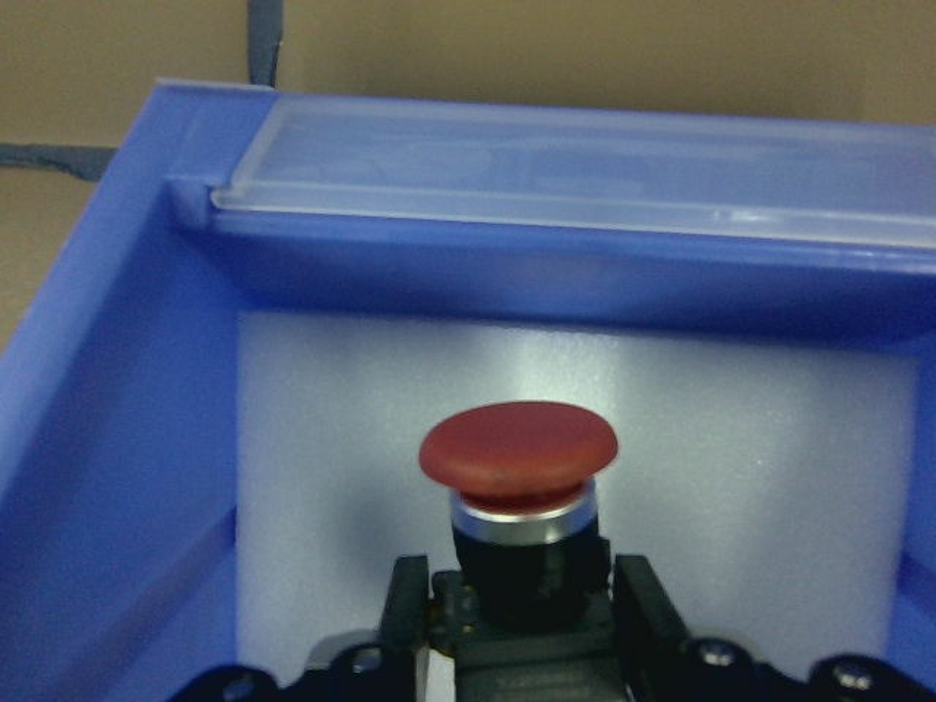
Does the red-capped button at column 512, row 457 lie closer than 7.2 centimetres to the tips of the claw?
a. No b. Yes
b
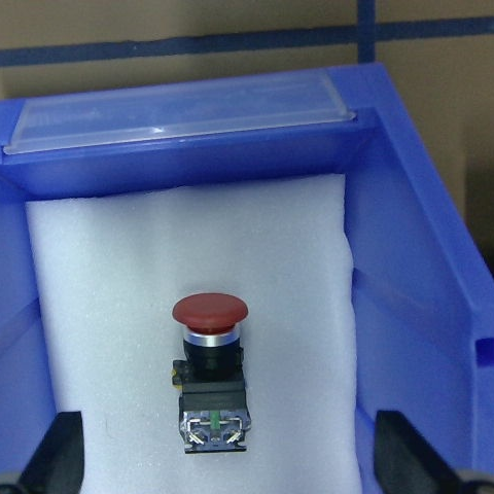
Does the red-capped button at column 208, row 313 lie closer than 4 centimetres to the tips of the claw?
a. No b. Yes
a
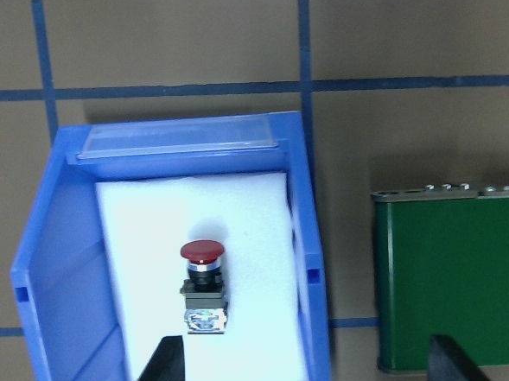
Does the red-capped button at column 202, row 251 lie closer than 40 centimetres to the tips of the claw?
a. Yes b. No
a
